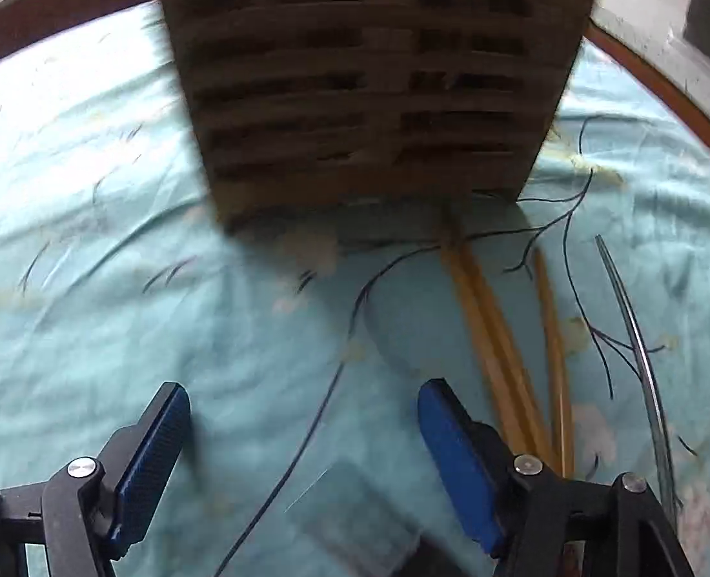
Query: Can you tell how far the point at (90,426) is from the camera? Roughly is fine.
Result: 8 cm
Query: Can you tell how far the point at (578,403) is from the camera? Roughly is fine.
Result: 10 cm
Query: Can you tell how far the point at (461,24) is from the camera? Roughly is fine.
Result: 7 cm
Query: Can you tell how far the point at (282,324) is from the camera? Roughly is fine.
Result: 11 cm
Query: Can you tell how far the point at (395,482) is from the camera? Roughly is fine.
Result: 9 cm
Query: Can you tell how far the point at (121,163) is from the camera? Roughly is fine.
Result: 14 cm
